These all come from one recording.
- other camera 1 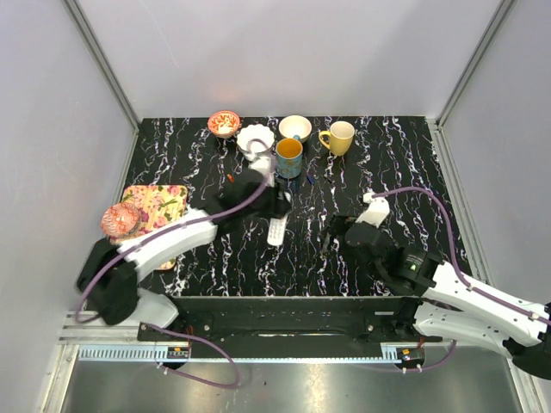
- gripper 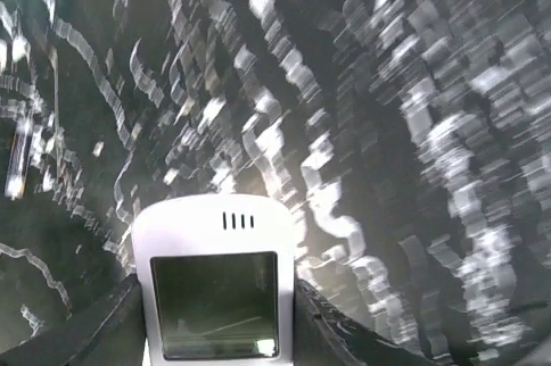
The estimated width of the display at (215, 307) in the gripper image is 3.4 cm.
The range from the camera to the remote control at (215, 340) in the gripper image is 13.0 cm.
